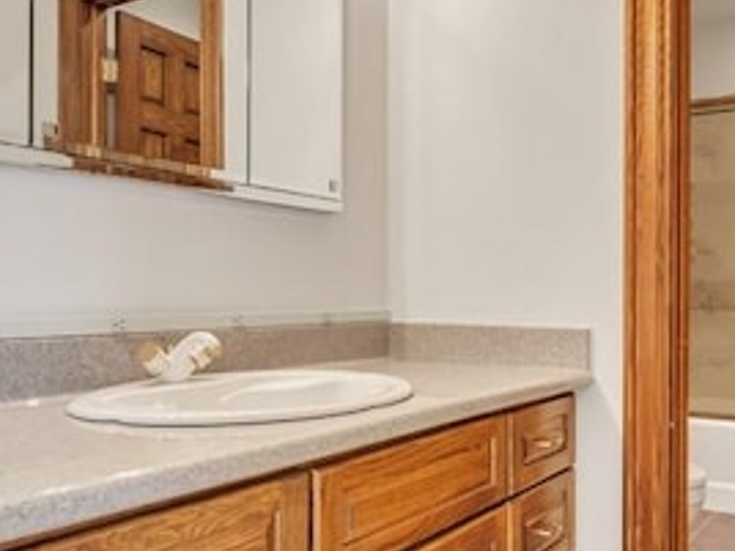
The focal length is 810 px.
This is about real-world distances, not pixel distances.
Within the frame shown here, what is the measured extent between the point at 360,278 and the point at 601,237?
24.8 inches

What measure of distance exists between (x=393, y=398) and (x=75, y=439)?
1.74 ft

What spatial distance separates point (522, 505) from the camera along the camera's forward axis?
5.31ft

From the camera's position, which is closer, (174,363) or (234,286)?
(174,363)

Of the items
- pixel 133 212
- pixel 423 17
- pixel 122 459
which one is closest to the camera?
pixel 122 459

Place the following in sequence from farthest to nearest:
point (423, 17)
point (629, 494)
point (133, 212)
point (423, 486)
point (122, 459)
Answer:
point (423, 17) > point (629, 494) > point (133, 212) > point (423, 486) > point (122, 459)

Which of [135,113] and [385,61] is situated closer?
[135,113]

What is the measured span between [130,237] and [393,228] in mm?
898

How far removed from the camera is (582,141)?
1978 mm

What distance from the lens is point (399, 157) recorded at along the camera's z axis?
7.51 feet

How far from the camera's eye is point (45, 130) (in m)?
1.40

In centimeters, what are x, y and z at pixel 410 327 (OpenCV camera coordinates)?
(12, 15, 222)

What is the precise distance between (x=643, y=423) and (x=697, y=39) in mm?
3004

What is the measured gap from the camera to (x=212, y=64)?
1754 millimetres

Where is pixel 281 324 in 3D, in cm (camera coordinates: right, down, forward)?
(-20, 12, 187)

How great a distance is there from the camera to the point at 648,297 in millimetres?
1835

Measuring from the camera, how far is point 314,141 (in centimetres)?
202

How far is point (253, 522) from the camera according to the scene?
0.96m

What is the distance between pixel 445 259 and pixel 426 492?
0.98m

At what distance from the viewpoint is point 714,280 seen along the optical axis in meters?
4.17

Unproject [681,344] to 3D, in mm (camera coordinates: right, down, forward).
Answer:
(726, 163, 1859)

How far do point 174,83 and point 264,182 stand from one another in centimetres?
32

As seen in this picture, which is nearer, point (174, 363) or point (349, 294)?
point (174, 363)
